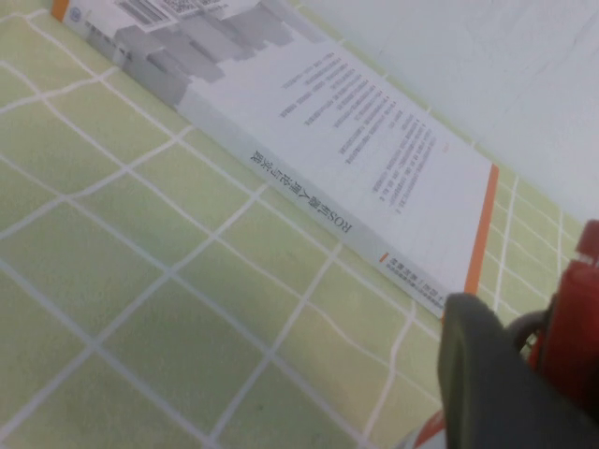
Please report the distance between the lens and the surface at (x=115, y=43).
28.7 cm
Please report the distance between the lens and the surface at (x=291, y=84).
34.5 cm
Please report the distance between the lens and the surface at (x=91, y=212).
21.6 cm
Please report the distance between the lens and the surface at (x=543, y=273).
39.0 cm
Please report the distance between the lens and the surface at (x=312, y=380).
21.6 cm
